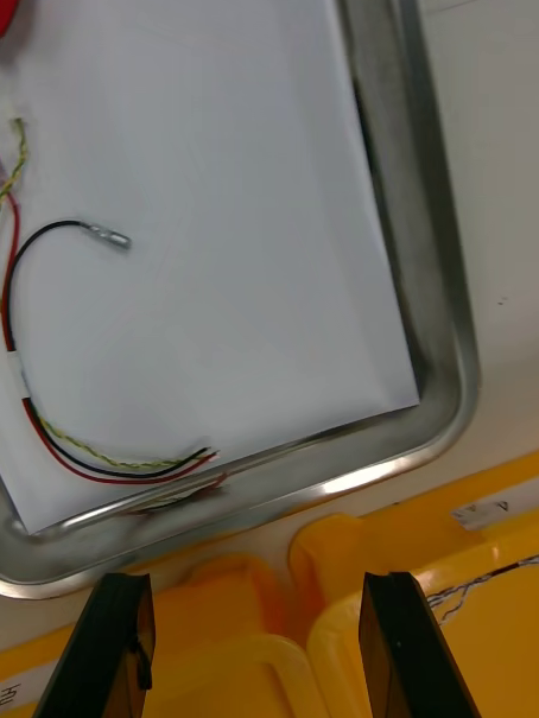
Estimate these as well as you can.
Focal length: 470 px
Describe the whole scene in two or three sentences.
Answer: A shiny metal tray lined with white paper sits on a pale surface, with a bundle of thin red, black and yellow-green wires on its left side. Below it are yellow plastic bins, one of which has a thin twisted wire in it. Two dark gripper fingers reach in from the bottom edge of the photo.
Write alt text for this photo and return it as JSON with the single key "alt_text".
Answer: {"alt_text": "Overhead view of thin coloured wires on white paper in a metal tray, with yellow plastic bins and two dark gripper fingers below."}
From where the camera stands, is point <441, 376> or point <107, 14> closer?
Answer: point <107, 14>
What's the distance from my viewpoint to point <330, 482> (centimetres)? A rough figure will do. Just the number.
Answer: 23
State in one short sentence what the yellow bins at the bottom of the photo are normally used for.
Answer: They are normally used for storing and sorting small parts or other items.
